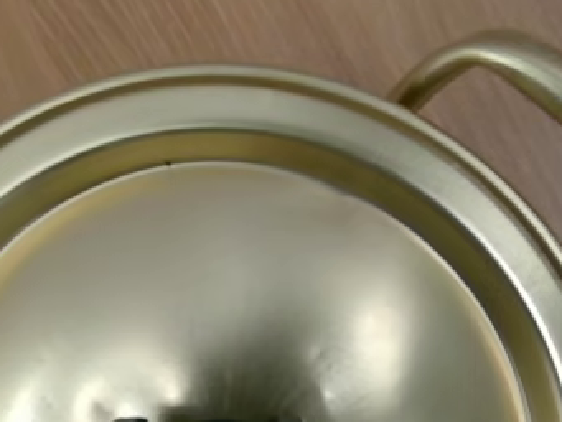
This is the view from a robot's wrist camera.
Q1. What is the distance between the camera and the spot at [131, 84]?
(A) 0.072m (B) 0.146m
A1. B

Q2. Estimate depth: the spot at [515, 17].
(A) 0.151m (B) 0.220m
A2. B

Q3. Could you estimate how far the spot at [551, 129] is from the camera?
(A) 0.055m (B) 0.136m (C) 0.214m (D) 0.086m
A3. C

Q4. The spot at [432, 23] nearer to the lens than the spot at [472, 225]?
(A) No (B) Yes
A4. A

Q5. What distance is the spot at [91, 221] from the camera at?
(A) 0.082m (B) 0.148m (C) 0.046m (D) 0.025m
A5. B

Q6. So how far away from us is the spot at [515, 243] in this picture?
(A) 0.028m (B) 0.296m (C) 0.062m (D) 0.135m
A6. D

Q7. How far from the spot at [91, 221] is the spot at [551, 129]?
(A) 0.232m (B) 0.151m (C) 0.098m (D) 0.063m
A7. B

